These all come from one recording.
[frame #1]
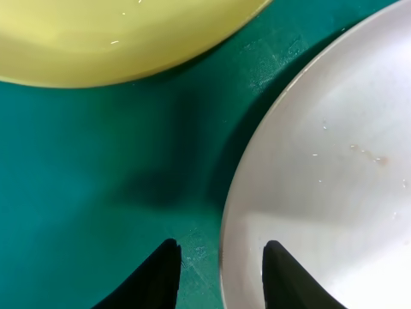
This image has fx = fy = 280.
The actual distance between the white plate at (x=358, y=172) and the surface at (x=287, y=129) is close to 3.4 cm.
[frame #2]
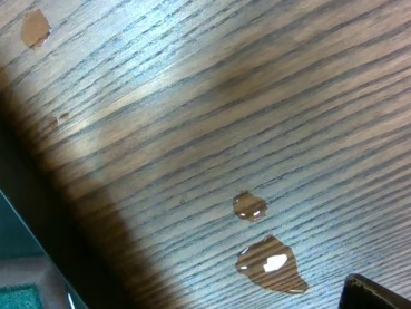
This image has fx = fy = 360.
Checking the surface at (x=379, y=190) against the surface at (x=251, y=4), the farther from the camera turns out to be the surface at (x=379, y=190).
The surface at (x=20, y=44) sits 14.8 cm from the camera.
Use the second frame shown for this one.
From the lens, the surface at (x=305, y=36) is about 15.1 cm away.
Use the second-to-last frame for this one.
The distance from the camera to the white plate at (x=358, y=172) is 10.6 cm.
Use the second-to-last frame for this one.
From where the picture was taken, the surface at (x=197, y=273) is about 12.3 cm away.
